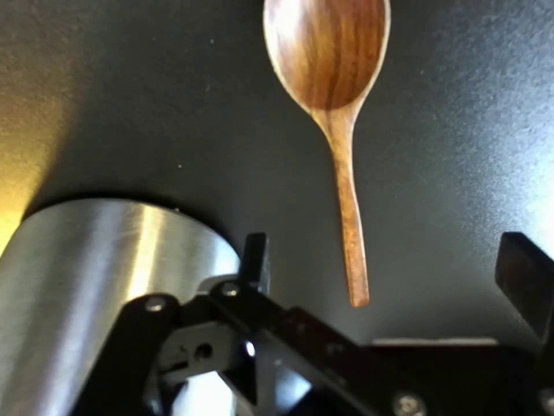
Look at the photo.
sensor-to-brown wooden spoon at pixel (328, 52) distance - 15.4 centimetres
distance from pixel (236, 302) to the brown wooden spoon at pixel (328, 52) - 9.7 centimetres
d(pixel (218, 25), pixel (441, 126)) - 10.3 centimetres
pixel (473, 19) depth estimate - 15.0 centimetres
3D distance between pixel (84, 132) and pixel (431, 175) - 16.3 centimetres
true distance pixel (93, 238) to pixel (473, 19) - 18.5 centimetres
